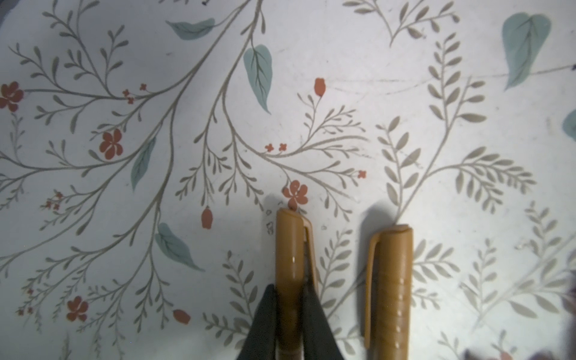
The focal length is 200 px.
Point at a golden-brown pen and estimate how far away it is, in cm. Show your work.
Position in the image: (393, 240)
Edges: (366, 291), (410, 293)
Apparent size = √((410 - 366)² + (293 - 291)²) = 44 px
True size ≈ 1.8 cm
Depth = focal length × true size / apparent size = 200 × 1.8 / 44 = 8.2 cm
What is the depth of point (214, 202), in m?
0.103
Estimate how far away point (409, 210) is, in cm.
9.2
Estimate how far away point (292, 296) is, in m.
0.085
